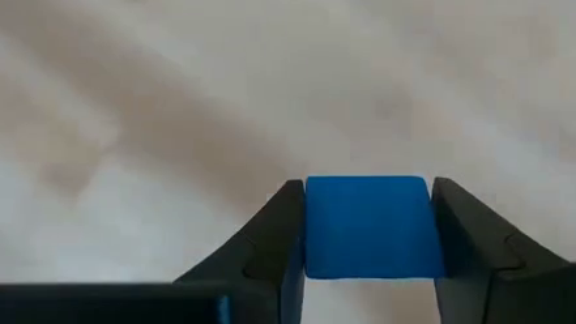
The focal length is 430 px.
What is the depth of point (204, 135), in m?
0.193
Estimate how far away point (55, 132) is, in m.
0.199
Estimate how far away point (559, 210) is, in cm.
18.9
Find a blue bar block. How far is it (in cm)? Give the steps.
Pixel: (370, 222)
Opposite edges: (374, 177), (374, 277)
Size in pixels = 277 - 177 = 100 px
Physical size ≈ 2.3 cm
Depth = focal length * physical size / size in pixels = 430 * 2.3 / 100 = 9.9 cm
